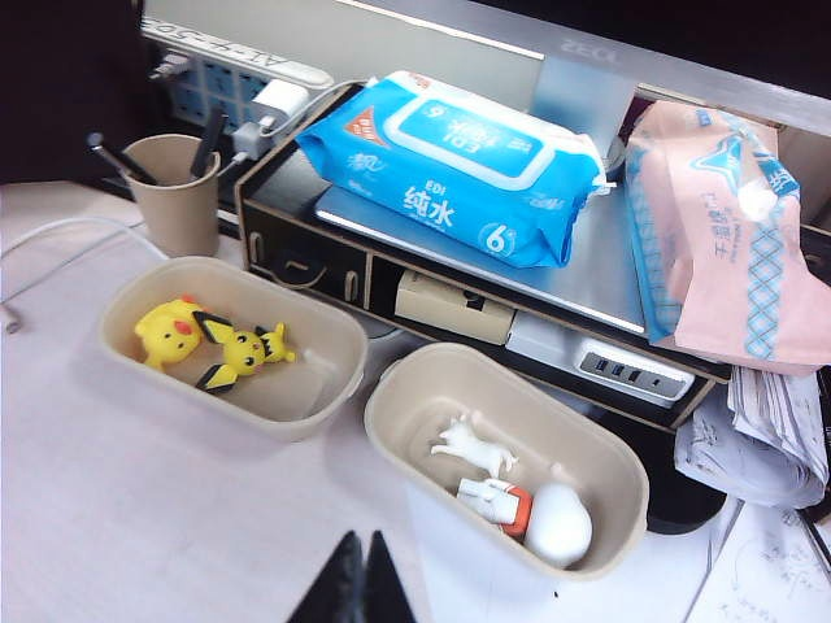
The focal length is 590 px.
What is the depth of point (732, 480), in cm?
39.4
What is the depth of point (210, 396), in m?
0.40
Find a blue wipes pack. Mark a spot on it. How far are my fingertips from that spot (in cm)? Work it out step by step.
Where the fingertips would meet: pixel (367, 539), depth ~ 9.6 cm
Blue wipes pack: pixel (483, 171), depth ~ 40.0 cm
Forward = object depth - fingertip depth = 40.0 - 9.6 = 30.4 cm
Right of the fingertips ~ 5.0 cm
Down from the fingertips ~ -13.0 cm
Distance = sqrt(forward**2 + right**2 + down**2) = sqrt(30.4**2 + 5.0**2 + (-13.0)**2) = 33.4 cm
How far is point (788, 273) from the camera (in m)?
0.35
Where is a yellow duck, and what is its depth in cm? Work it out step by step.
Location: (169, 331)
Edges: (158, 307), (185, 357)
Size in pixels = sqrt((185 - 158)**2 + (357 - 307)**2) = 57 px
Physical size ~ 4.3 cm
Distance from the camera = focal length * physical size / size in pixels = 590 * 4.3 / 57 = 44.5 cm
